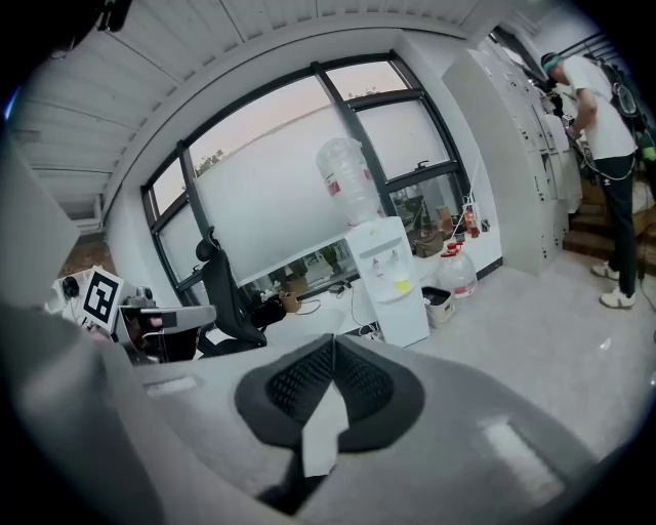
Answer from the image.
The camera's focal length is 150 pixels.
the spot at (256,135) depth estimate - 1.21 m
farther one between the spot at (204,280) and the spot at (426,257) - the spot at (426,257)
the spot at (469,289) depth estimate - 0.86 m
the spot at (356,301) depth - 1.17 m
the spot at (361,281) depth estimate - 1.33 m
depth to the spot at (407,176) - 1.22 m
